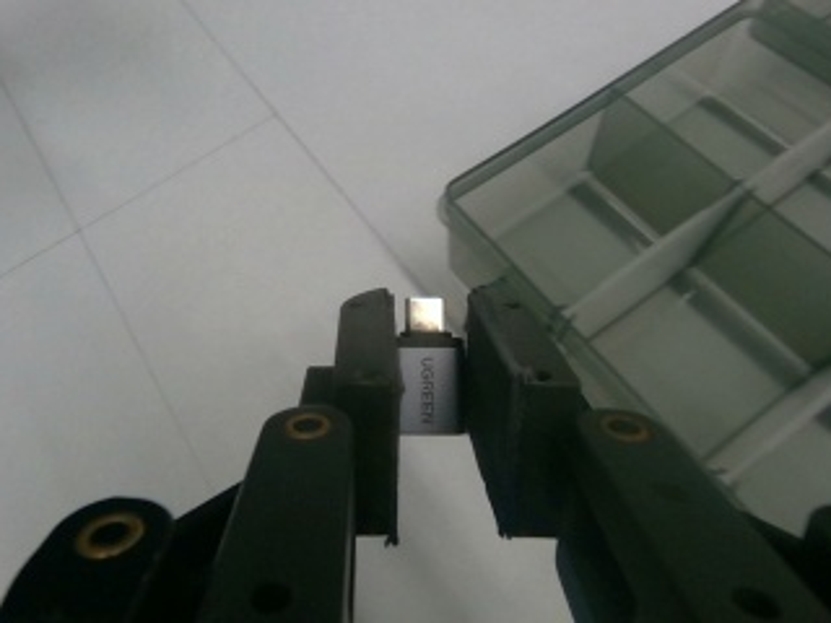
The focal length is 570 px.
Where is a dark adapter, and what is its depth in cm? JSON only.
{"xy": [429, 351], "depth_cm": 9.5}
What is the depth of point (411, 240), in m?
0.20
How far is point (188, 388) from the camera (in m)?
0.19
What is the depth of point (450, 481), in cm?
16.5
